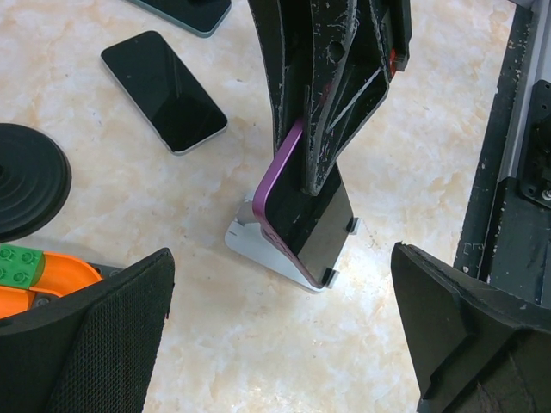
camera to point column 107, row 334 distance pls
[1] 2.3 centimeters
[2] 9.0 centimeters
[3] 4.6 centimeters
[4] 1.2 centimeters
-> [2]
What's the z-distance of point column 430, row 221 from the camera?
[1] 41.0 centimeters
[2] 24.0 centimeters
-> [1]
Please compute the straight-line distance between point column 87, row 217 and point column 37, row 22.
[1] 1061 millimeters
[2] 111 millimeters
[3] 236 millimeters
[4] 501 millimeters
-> [3]
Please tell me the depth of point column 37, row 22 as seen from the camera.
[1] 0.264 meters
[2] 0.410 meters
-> [2]
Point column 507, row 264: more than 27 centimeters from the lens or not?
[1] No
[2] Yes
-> [2]
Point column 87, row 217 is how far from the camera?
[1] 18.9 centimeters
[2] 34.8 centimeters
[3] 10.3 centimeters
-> [2]
